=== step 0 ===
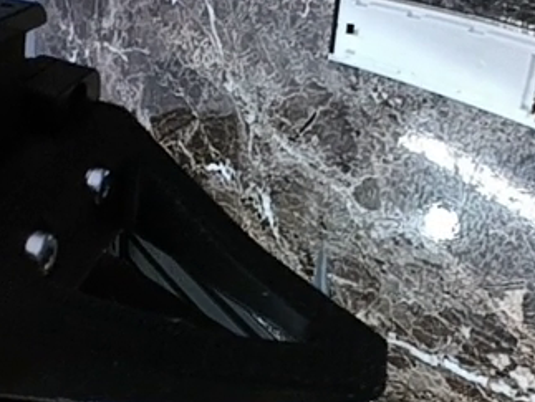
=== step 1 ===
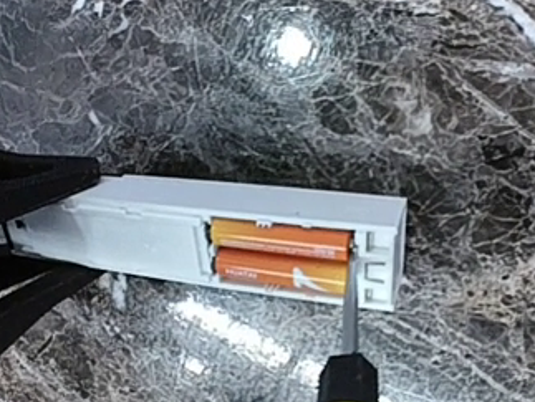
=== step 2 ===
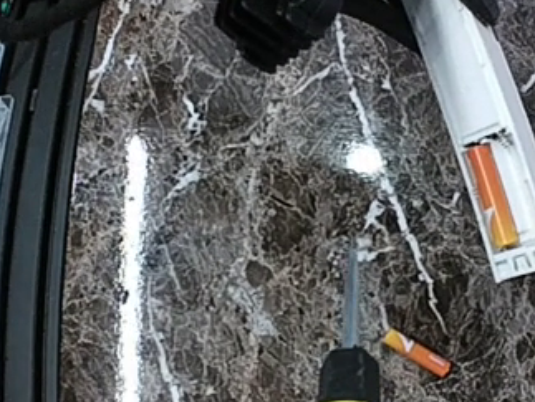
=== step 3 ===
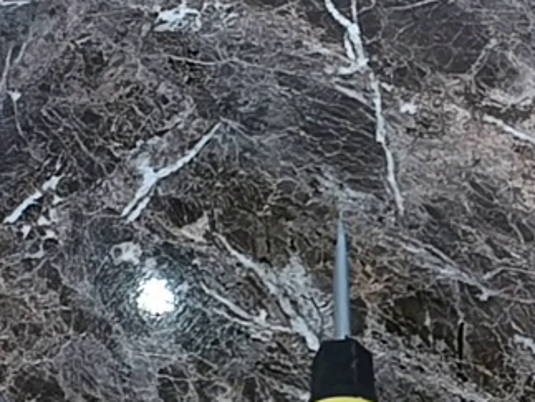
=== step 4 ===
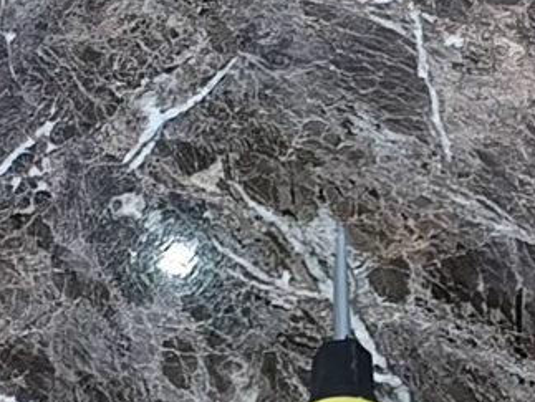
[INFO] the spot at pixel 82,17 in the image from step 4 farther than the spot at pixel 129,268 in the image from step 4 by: 6.6 centimetres
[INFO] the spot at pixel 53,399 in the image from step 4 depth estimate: 20.6 centimetres
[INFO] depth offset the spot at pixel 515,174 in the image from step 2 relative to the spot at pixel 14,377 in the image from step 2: -12.2 centimetres
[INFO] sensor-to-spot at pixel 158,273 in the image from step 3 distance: 26.4 centimetres
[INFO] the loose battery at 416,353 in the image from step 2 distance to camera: 31.6 centimetres
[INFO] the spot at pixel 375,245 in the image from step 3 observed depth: 25.6 centimetres
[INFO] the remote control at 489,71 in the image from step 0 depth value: 17.3 centimetres
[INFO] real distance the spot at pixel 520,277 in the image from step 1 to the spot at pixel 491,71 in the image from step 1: 6.6 centimetres
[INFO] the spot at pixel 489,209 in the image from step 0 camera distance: 21.1 centimetres
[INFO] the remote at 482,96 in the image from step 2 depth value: 21.4 centimetres
